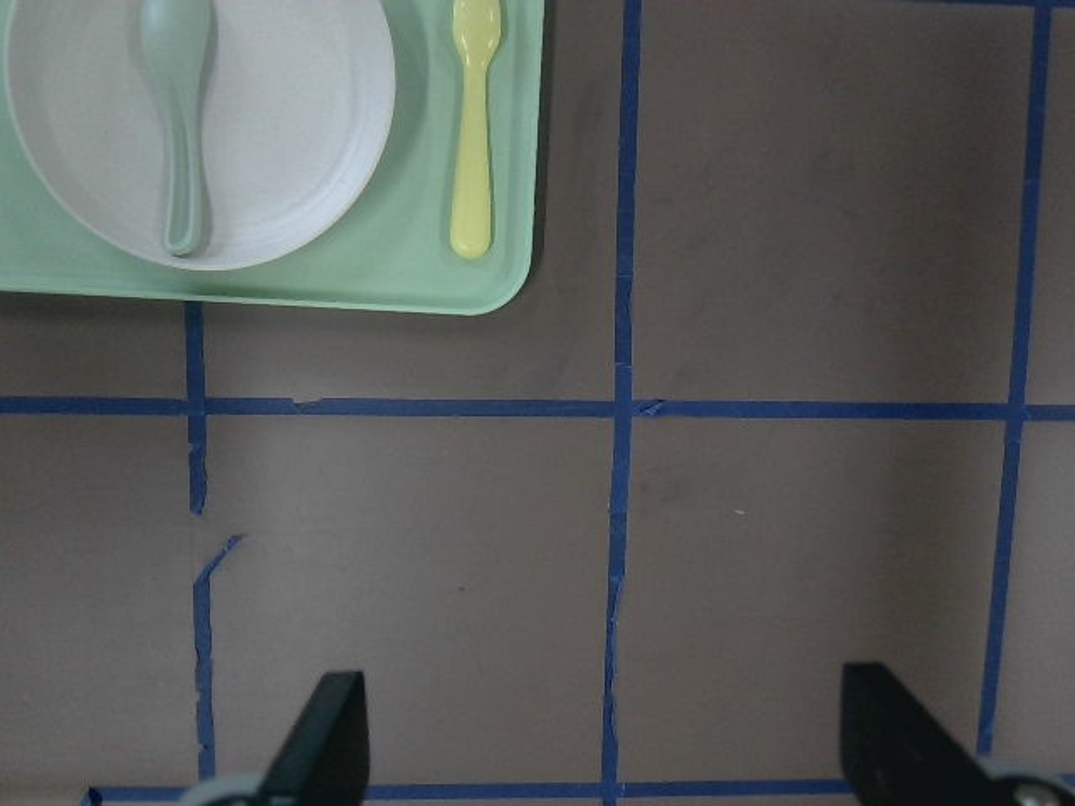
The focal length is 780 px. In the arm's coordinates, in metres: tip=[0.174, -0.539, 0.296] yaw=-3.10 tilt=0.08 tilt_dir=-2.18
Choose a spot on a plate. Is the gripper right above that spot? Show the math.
Plate: pixel (319, 120)
Where the gripper would land: (540, 484)
Gap right in the picture ≈ -0.117 m
Gap up in the picture ≈ 0.208 m
Picture right, in the arm's axes = (cos(yaw), sin(yaw)) = (cos(-3.10), sin(-3.10)) = (-0.999, -0.042)
Picture up, in the arm's axes = (-sin(yaw), cos(yaw)) = (0.042, -0.999)
Move = gap right · picture right + gap up · picture up = -0.117 · (-0.999, -0.042) + 0.208 · (0.042, -0.999) = (0.126, -0.203) m
Target = tip + move = (0.174, -0.539) + (0.126, -0.203) = (0.300, -0.742) m
Distance to move = √(0.126² + (-0.203)²) = 0.239 m
Lined up (within 0.02 m)? 0.239 ≥ 0.02, so no
